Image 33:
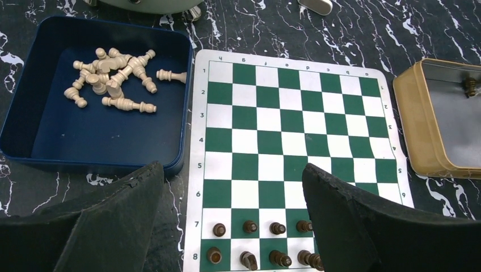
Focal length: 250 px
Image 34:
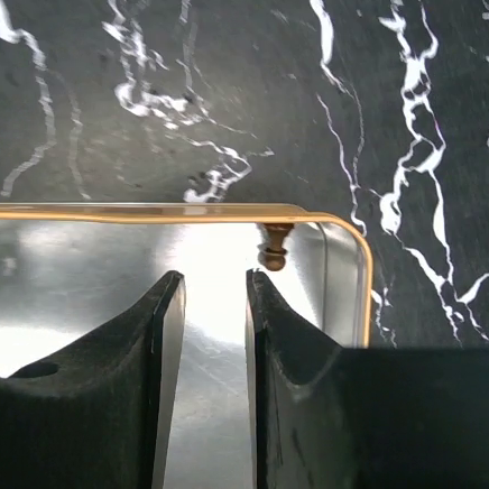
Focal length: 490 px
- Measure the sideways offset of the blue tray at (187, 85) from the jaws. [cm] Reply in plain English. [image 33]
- For the blue tray at (187, 85): 5.7 cm left.
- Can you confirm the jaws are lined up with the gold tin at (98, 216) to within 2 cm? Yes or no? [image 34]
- no
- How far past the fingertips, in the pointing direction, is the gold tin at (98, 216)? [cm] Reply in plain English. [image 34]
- Roughly 2.9 cm.
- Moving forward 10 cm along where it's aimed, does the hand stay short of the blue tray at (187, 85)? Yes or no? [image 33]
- yes
